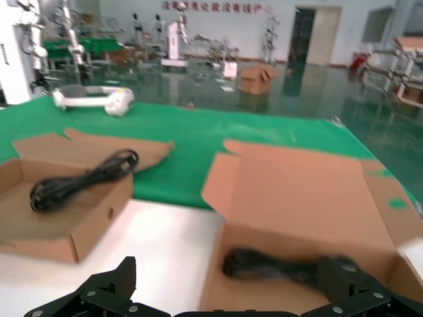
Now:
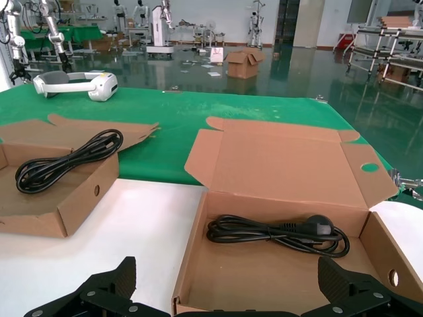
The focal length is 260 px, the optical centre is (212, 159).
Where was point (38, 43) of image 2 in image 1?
[59, 53]
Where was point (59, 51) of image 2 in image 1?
[78, 63]
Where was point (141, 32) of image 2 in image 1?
[157, 45]
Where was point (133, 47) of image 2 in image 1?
[148, 60]
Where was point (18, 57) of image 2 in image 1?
[39, 67]
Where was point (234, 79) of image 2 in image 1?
[246, 94]
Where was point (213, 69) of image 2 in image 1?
[226, 83]
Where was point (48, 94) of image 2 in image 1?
[66, 107]
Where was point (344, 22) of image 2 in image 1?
[358, 41]
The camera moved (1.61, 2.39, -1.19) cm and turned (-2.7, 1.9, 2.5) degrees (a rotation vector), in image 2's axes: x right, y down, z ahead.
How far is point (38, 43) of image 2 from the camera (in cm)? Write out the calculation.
Match in image 1: (59, 53)
Lens distortion: small
Without the rotation = (59, 53) rotated by (2.7, -1.9, -2.5) degrees = (39, 43)
Parallax in x = 39 − 38 = 1 px, too small to triangulate
Estimated depth ≈ 474.8 cm
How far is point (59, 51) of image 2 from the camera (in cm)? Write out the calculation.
Match in image 1: (78, 63)
Lens distortion: small
Without the rotation = (78, 63) rotated by (2.7, -1.9, -2.5) degrees = (60, 53)
Parallax in y = 53 − 51 = 2 px, too small to triangulate
Estimated depth ≈ 241.2 cm
